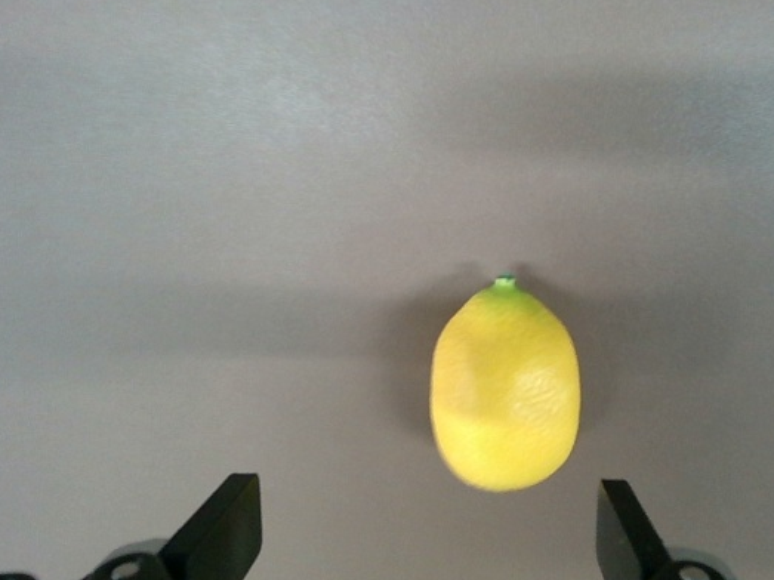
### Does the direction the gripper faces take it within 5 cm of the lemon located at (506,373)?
yes

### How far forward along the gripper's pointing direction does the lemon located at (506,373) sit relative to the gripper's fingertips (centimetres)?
5.7 cm

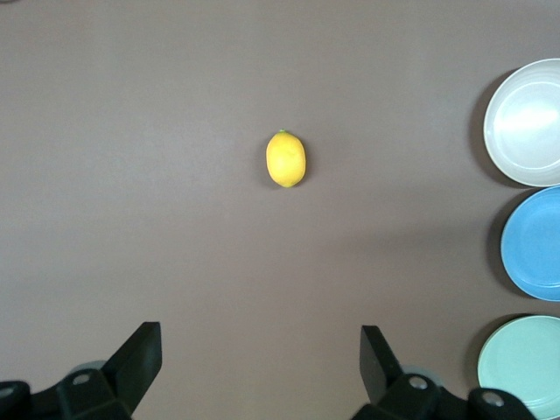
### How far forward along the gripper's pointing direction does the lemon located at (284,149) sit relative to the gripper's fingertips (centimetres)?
37.3 cm

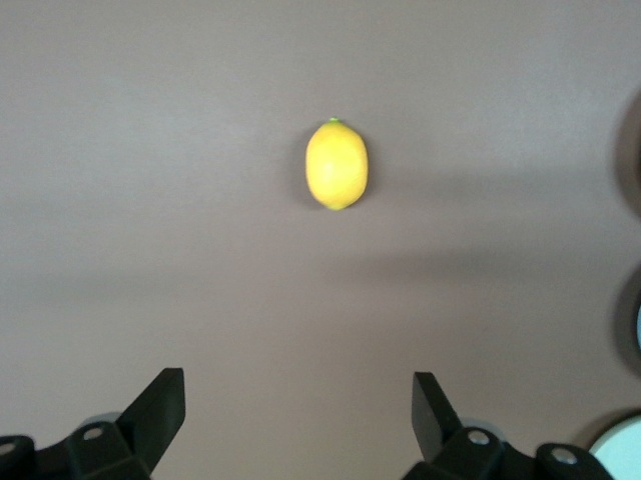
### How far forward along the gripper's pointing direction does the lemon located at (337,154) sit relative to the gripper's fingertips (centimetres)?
22.5 cm

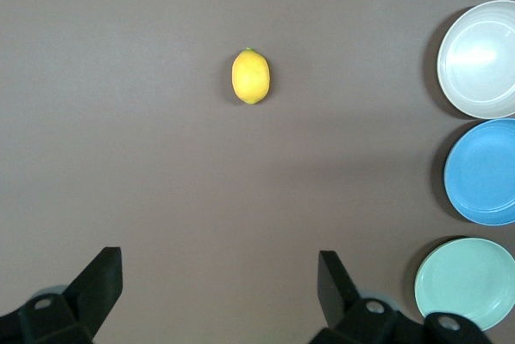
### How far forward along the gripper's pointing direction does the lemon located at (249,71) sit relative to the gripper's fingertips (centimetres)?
38.4 cm

